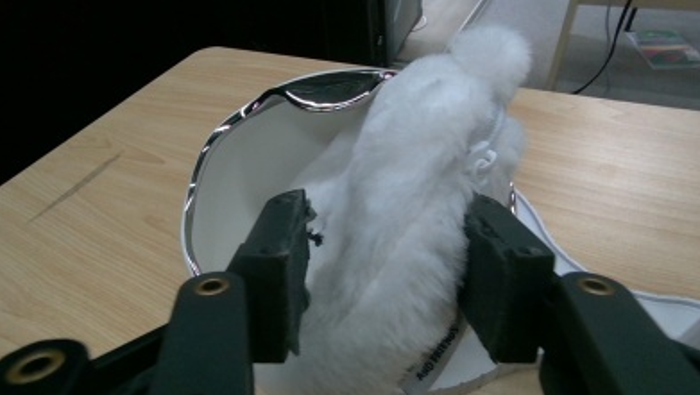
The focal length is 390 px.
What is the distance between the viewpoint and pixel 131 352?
0.209 ft

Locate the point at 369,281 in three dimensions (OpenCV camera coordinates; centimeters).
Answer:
(0.4, 1.8, 8.5)

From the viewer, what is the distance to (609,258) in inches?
8.65

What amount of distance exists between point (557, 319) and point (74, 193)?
0.366 meters

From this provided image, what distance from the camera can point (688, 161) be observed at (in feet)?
0.865

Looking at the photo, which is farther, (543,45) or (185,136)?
(543,45)

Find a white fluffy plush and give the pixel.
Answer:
(400, 208)

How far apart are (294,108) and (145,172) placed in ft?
0.723

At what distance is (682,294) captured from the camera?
0.201 m

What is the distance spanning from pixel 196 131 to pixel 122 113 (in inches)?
4.07

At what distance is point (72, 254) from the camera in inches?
10.68

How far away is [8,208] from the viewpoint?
0.316 meters

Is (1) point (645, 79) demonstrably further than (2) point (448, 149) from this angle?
Yes

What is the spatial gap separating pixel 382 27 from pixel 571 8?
0.633 metres

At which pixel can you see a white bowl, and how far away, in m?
(230,165), 0.182 m

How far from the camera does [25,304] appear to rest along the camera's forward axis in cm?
24.6

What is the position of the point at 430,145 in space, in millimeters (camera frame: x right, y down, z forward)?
(18, -12, 87)

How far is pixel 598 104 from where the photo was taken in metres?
0.318

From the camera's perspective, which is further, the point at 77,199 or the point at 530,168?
the point at 77,199
